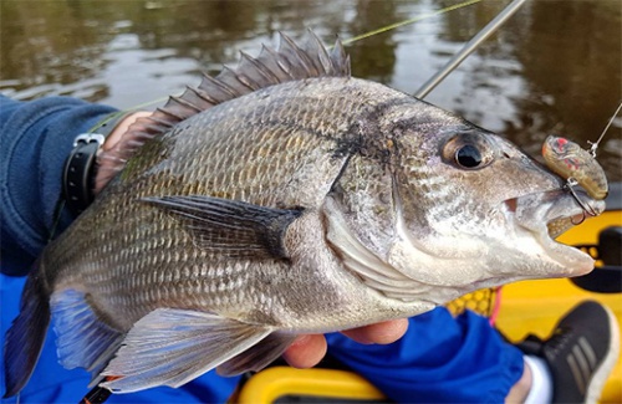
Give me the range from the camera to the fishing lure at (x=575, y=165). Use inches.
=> 15.6 inches.
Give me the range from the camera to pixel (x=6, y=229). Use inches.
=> 24.3 inches.
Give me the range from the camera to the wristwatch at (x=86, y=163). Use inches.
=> 22.9 inches.
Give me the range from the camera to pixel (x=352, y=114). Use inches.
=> 17.2 inches.
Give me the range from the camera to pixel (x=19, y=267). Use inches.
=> 26.3 inches.
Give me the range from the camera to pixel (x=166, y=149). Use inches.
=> 18.7 inches.
